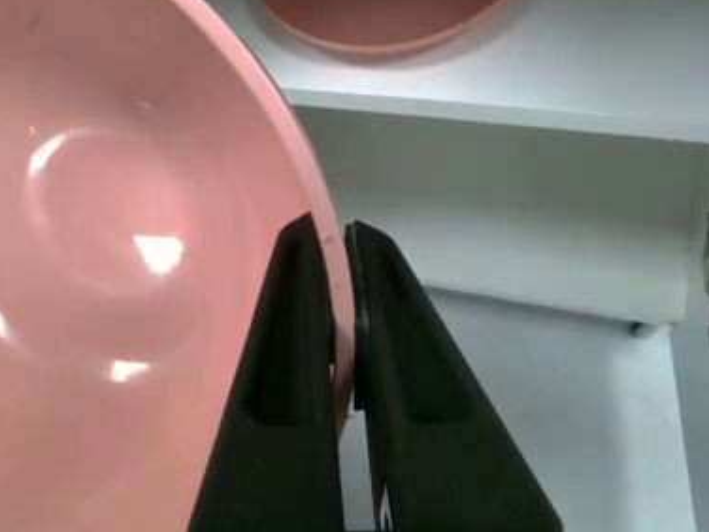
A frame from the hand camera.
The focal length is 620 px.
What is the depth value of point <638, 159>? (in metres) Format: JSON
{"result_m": 0.595}
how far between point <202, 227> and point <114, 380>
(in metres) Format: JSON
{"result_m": 0.050}
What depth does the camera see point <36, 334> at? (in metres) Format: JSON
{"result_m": 0.162}
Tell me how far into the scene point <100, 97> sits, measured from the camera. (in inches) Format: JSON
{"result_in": 5.7}
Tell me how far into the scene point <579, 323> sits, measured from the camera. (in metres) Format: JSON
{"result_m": 0.688}
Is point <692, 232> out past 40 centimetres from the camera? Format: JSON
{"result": true}
